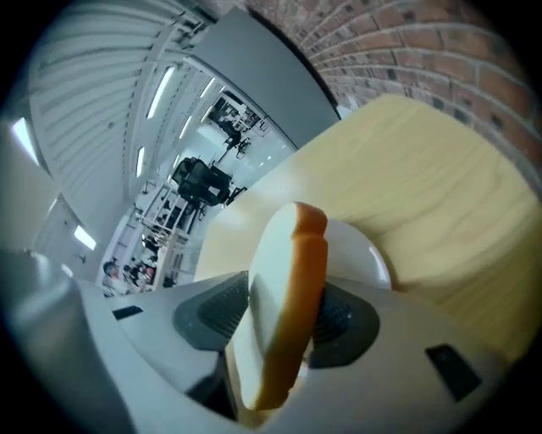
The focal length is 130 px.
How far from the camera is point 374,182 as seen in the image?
116mm

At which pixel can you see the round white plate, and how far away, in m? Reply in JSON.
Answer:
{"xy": [373, 254], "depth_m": 0.082}

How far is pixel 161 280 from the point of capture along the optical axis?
3.470 ft

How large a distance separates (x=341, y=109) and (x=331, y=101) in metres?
0.119

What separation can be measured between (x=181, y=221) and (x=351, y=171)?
5.654m

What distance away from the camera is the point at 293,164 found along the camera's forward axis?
9.49 inches

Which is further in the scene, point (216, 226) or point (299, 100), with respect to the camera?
point (299, 100)

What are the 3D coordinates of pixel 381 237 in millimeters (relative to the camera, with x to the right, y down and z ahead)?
(95, 21, 92)

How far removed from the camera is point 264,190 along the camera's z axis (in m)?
0.274

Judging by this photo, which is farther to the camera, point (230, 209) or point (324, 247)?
point (230, 209)

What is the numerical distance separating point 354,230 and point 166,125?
5.535m

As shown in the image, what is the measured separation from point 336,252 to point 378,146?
145 mm

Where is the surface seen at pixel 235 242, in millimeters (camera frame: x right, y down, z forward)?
(-80, 60, 262)

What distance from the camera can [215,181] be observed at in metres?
1.875

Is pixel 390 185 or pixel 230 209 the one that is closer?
pixel 390 185

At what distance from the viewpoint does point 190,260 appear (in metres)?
3.199

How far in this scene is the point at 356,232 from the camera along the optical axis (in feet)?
0.323

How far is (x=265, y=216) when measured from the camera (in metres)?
0.226
